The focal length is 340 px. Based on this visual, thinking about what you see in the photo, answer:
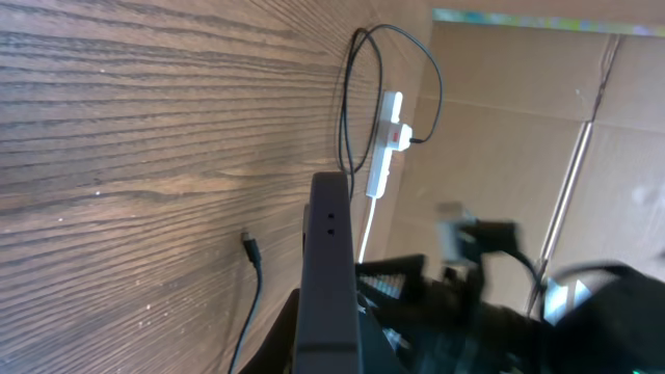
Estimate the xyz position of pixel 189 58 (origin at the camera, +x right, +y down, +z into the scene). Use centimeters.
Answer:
(-8.5, -7.7, 19.9)

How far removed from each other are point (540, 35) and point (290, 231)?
865 millimetres

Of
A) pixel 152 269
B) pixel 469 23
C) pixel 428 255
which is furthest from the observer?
pixel 428 255

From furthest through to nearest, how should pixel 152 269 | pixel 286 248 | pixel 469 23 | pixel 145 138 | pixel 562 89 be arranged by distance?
pixel 469 23, pixel 562 89, pixel 286 248, pixel 152 269, pixel 145 138

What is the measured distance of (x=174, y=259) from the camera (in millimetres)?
225

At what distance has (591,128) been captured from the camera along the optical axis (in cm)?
83.8

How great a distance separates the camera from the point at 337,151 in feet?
1.536

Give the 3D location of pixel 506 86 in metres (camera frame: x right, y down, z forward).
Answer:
(0.464, -0.270, 0.898)

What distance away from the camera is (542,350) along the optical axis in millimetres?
236

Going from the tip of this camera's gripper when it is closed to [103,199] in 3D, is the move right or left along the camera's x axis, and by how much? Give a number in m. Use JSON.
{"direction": "left", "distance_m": 0.115}

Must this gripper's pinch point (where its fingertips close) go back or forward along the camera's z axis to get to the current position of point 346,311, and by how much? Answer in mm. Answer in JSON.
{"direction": "back", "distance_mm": 19}

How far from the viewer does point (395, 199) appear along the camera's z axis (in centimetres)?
104.1

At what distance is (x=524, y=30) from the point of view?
2.846 ft

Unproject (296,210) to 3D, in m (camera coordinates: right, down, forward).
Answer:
(-0.042, 0.026, 0.388)

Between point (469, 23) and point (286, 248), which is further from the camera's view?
point (469, 23)

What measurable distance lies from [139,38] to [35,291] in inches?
5.02

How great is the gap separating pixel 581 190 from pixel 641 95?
25.5 centimetres

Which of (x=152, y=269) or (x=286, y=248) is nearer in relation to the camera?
(x=152, y=269)

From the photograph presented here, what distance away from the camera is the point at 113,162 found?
0.558 ft

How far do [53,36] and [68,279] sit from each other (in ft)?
0.361

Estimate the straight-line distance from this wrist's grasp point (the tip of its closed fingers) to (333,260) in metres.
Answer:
0.016

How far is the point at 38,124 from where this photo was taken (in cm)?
13.7

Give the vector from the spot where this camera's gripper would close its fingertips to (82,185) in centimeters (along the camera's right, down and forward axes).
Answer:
(-11.8, -3.5, 6.3)

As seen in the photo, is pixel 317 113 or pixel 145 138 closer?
pixel 145 138

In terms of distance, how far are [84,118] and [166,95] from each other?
0.047m

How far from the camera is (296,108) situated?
13.12 inches

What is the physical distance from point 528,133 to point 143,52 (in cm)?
95.1
